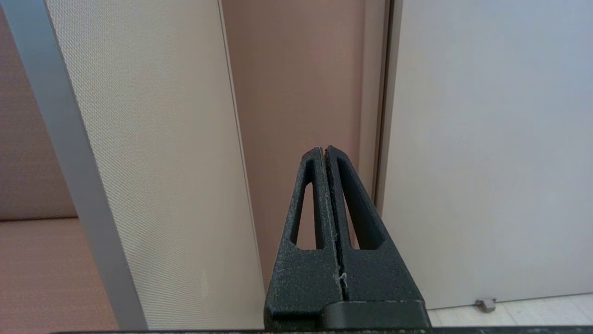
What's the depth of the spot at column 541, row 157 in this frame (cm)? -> 61.1 cm
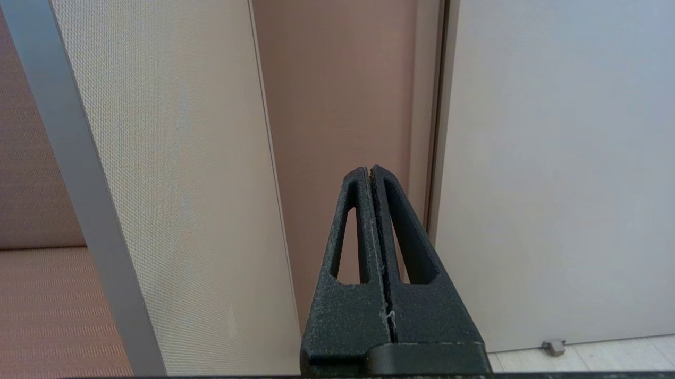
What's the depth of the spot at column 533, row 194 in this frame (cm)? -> 62.4 cm
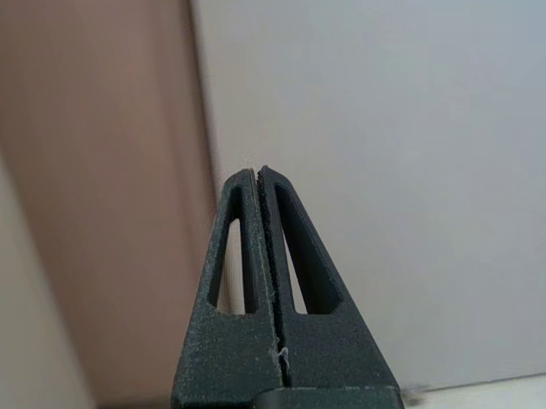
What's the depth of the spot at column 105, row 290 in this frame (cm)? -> 72.6 cm
